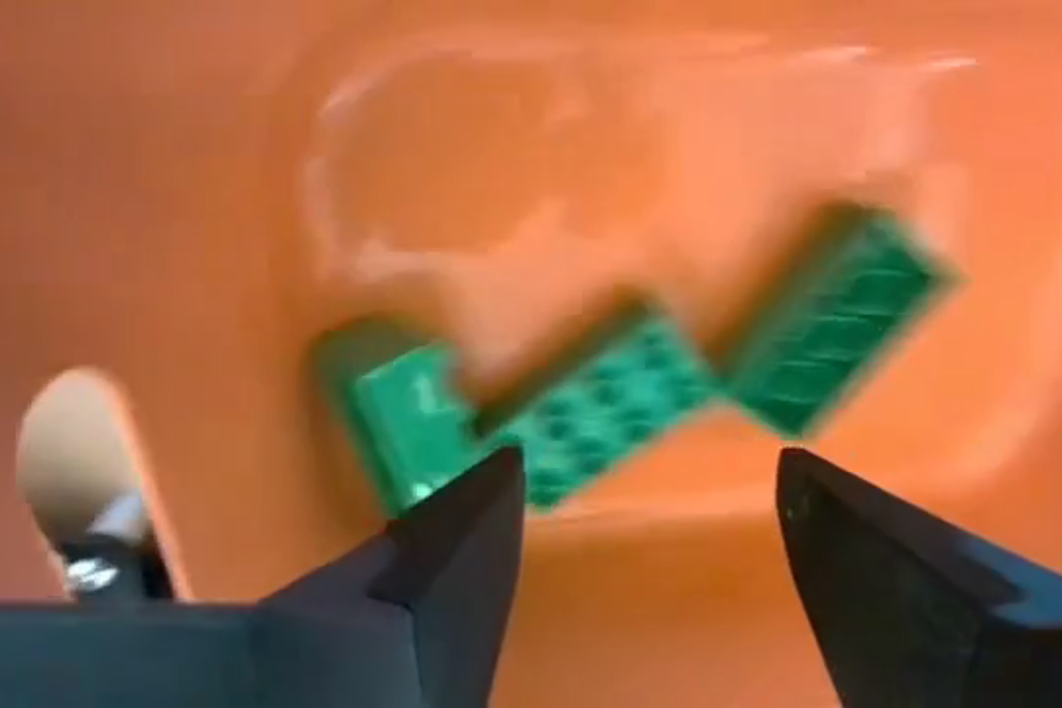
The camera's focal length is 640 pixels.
Is the claim 'the orange tray near (256, 168) is not on the left side of the photo' correct?
no

To push the orange tray near (256, 168) off the farther of the photo's left and right edges, which side of it do I poke, right or left?
left

